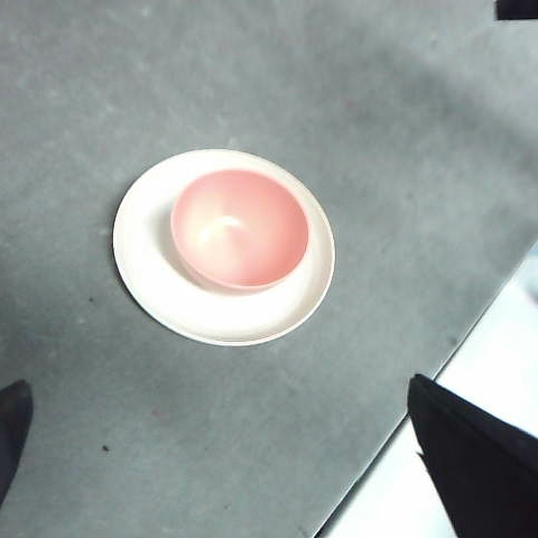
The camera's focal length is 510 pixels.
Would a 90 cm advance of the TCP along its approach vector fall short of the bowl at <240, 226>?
no

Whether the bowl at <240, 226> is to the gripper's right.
yes

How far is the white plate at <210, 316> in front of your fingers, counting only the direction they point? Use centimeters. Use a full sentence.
The forward distance from the fingertips along the tool axis to the white plate at <210, 316> is 29.2 cm.

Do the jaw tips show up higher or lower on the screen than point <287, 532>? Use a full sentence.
In the shot, the jaw tips appear higher than point <287, 532>.

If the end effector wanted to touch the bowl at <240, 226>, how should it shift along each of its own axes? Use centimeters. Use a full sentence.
It's 1.6 cm to the right, 6.3 cm down and 37.2 cm forward in the gripper's frame.

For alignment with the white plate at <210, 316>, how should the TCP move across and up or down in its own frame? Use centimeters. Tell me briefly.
Go 1.2 cm to the left and 12.1 cm down.

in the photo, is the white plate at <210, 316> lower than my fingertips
No.

